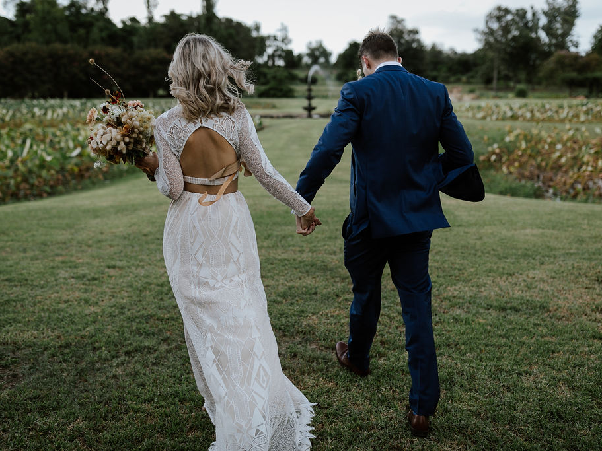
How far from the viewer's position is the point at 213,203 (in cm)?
232

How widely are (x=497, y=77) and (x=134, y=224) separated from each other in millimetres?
56090

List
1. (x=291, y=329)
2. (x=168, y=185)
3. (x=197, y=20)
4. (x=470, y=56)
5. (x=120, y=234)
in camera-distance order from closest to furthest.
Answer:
1. (x=168, y=185)
2. (x=291, y=329)
3. (x=120, y=234)
4. (x=197, y=20)
5. (x=470, y=56)

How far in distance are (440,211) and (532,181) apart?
27.8 feet

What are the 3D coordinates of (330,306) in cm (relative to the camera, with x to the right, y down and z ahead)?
(26, 73, 418)

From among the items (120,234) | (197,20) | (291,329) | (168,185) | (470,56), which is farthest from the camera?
(470,56)

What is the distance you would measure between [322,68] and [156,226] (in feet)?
223

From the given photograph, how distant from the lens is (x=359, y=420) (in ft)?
8.92

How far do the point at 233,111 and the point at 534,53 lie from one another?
61.2 m

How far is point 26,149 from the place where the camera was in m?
10.2

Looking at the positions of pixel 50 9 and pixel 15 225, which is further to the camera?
pixel 50 9

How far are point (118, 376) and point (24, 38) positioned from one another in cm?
6216

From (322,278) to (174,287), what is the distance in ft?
8.24

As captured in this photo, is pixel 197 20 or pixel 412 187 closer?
pixel 412 187

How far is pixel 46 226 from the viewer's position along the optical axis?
272 inches

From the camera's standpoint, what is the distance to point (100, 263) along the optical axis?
209 inches

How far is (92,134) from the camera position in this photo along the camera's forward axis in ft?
7.92

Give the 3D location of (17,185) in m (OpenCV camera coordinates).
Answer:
(-6.30, -0.88, 10.31)

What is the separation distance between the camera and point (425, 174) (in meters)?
2.60

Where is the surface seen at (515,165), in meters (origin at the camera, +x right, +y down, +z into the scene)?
(4.79, -1.34, 10.35)

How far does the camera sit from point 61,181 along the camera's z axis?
11.2 meters

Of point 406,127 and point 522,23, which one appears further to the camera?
point 522,23

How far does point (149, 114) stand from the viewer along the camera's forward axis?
2.39 metres
